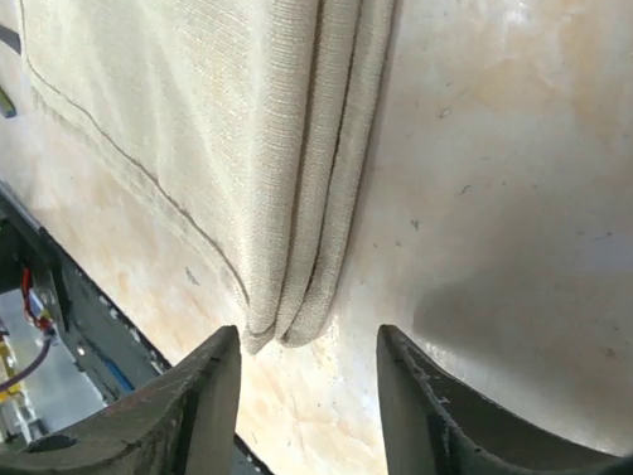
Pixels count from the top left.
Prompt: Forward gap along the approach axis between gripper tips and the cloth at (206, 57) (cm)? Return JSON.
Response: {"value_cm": 8}

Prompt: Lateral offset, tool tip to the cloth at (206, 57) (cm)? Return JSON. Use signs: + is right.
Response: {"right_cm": -3}

